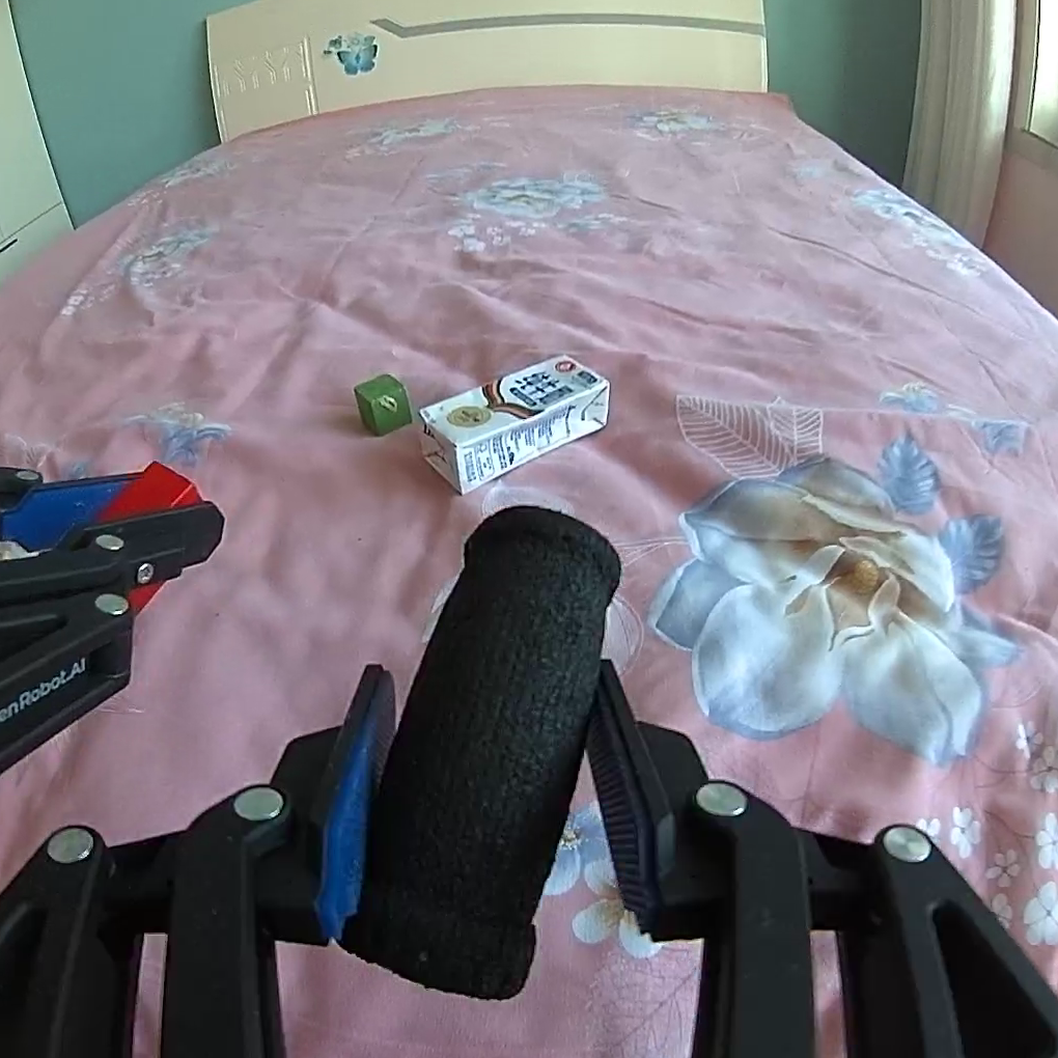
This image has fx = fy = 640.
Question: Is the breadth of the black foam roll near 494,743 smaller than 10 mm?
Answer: no

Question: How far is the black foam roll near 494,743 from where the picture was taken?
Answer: 9 cm

